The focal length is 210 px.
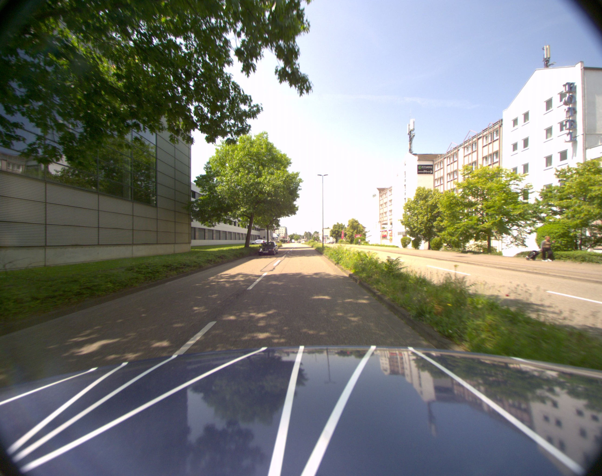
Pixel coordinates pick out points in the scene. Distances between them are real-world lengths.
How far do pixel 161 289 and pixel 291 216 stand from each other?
36.5 metres

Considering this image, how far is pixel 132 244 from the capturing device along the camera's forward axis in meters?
16.2

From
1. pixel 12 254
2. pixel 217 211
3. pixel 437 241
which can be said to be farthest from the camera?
pixel 437 241

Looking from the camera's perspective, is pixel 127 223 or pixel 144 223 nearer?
pixel 127 223

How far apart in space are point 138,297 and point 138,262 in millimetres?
9051

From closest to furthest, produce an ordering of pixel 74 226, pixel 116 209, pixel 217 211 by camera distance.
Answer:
pixel 74 226 → pixel 116 209 → pixel 217 211

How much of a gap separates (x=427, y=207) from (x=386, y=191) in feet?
130

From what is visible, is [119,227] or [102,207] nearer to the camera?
[102,207]

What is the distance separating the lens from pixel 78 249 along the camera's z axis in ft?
40.5

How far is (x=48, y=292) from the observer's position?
16.3 ft

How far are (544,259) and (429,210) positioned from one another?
46.3 feet

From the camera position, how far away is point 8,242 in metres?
9.35

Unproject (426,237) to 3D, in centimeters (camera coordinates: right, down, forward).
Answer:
(1629, -43, 2770)

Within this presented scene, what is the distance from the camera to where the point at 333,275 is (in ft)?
30.5

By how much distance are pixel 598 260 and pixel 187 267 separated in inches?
866

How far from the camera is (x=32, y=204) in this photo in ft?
33.5

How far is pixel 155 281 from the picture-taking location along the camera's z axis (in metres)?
7.77

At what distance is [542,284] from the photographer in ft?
26.1

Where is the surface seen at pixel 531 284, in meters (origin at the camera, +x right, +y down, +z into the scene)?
(8.63, 1.65, 7.95)

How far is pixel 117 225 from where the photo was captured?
15.0 m

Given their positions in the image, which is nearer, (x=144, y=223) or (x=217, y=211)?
(x=144, y=223)

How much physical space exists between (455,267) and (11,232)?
875 inches

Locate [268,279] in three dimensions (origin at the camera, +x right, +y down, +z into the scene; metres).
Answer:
(-1.42, 1.64, 8.84)
